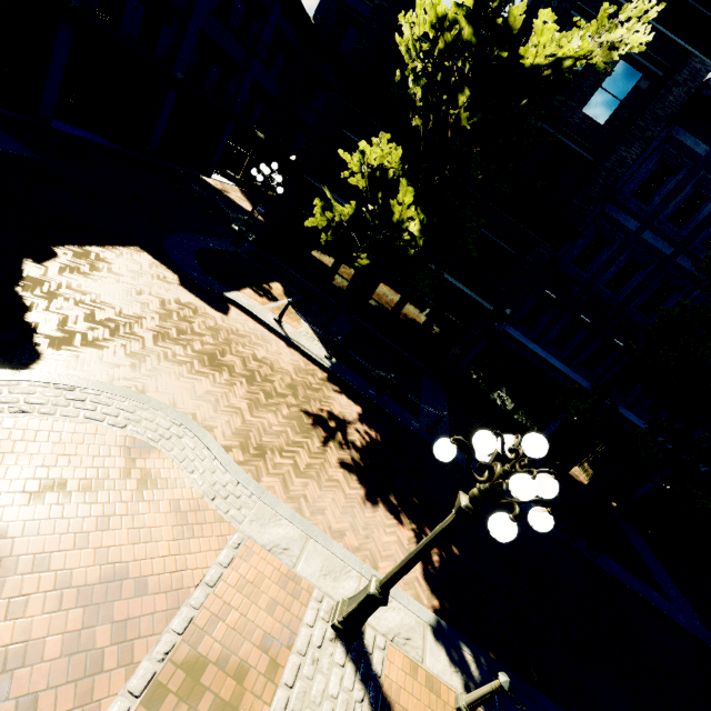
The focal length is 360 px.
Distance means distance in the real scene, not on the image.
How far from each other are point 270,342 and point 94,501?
6414 mm

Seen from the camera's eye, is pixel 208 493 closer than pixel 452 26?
Yes

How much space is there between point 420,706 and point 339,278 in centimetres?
1448

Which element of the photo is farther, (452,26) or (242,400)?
(452,26)

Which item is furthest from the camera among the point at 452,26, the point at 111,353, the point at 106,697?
the point at 452,26

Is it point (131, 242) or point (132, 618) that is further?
point (131, 242)

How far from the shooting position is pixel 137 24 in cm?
1430

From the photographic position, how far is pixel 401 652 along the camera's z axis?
500 cm

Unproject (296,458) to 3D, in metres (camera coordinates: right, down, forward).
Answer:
(-1.19, 2.05, 7.09)

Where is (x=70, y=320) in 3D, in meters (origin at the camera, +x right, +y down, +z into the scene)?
(-5.28, -0.65, 6.59)

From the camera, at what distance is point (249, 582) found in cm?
459

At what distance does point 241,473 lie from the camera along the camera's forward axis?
19.1 ft

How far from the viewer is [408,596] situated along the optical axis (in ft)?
19.0

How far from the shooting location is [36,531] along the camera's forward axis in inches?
148

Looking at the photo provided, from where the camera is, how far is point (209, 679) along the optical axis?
3.61m

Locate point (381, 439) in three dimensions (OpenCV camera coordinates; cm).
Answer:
(70, 226, 957)

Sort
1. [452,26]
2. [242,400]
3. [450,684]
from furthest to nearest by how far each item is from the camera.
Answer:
[452,26] → [242,400] → [450,684]

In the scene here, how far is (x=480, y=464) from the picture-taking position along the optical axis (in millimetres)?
3756

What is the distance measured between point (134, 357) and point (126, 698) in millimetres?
5185

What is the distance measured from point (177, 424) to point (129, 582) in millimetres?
2581

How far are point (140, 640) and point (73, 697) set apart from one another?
0.58m

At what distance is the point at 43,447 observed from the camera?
4574 millimetres

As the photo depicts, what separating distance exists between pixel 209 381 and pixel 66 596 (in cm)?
436
